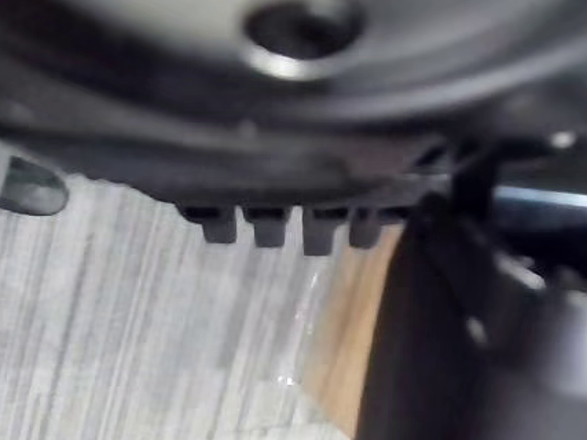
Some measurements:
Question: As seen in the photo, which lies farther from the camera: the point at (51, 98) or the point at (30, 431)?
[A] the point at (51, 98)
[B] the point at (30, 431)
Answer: B

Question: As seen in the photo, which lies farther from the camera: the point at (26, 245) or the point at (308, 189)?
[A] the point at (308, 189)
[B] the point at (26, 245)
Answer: B

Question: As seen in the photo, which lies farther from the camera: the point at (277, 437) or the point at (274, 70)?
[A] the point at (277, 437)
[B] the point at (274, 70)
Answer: A

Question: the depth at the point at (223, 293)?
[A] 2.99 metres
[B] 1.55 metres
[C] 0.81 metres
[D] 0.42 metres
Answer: C

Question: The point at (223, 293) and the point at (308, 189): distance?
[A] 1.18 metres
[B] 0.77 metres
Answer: B

